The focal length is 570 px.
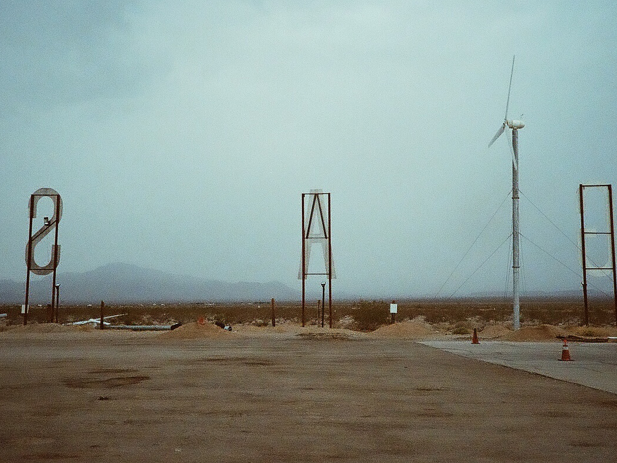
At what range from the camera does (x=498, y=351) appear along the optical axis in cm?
1943

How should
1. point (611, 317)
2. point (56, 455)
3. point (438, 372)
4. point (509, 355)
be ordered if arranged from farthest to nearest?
point (611, 317)
point (509, 355)
point (438, 372)
point (56, 455)

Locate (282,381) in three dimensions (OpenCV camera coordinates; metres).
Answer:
(-0.51, 2.93, 11.26)

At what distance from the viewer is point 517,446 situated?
20.2 feet

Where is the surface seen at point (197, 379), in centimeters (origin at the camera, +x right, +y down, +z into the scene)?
(-221, 294, 1142)

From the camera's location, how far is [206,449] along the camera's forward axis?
19.5 ft

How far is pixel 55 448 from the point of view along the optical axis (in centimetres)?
592

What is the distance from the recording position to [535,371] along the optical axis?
527 inches

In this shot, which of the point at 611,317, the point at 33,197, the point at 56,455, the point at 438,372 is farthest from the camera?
the point at 611,317

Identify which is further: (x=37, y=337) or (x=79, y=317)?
(x=79, y=317)

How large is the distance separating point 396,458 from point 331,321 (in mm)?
24908

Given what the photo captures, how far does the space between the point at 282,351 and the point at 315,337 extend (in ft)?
23.7

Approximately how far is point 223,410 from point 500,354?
40.9 feet

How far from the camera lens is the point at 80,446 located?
236 inches

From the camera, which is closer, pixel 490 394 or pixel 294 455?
pixel 294 455

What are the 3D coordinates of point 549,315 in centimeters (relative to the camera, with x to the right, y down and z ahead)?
(2394, 834, 5760)

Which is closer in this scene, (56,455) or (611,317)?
(56,455)

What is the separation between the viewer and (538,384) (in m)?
11.1

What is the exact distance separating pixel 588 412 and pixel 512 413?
108 centimetres

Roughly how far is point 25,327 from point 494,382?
2736 cm

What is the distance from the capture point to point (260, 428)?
701 cm

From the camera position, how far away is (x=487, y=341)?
25291mm

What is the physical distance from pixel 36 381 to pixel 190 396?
3670 mm
